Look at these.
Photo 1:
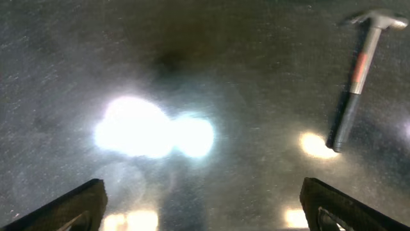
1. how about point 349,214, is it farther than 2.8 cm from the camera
yes
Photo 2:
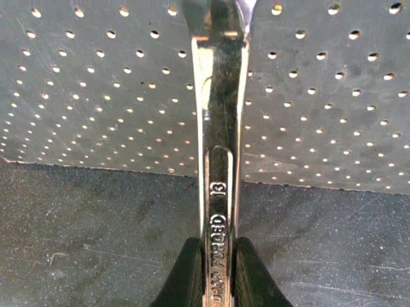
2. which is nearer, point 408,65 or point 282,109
point 408,65
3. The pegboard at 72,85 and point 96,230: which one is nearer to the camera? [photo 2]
the pegboard at 72,85
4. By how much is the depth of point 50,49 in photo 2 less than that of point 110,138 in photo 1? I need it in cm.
5.9 cm
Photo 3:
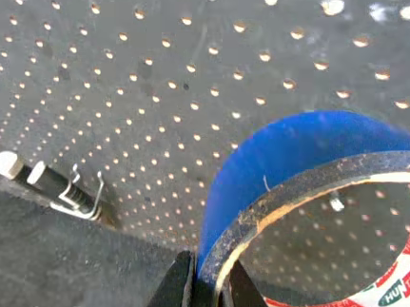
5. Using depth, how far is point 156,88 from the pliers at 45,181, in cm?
about 11.6 cm
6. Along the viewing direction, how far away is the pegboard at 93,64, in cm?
about 19.9 cm
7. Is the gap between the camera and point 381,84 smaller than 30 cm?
yes
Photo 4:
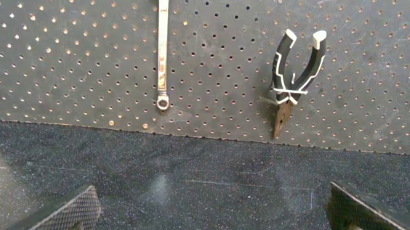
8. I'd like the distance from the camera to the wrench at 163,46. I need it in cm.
about 31.4 cm
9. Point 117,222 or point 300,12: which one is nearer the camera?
point 117,222
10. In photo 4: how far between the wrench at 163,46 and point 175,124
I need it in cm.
about 12.1 cm
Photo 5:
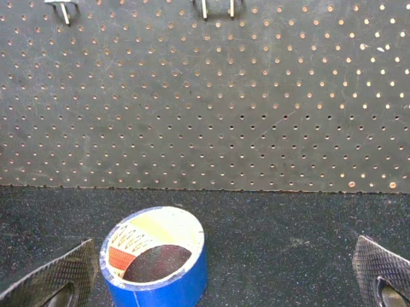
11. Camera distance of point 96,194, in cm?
about 39.7 cm
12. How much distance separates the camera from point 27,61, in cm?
about 34.9 cm
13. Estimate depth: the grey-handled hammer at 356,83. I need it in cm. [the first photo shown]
about 26.8 cm
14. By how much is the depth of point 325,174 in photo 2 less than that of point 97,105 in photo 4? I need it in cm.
10.5 cm
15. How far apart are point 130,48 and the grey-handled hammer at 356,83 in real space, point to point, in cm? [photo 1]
about 28.1 cm
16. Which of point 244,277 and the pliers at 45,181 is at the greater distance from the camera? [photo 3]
the pliers at 45,181
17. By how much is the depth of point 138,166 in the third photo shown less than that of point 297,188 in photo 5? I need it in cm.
9.7 cm
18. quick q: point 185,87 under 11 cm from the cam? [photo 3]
no
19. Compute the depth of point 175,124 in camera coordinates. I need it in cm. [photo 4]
about 37.0 cm
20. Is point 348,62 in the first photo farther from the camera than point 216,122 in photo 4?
no
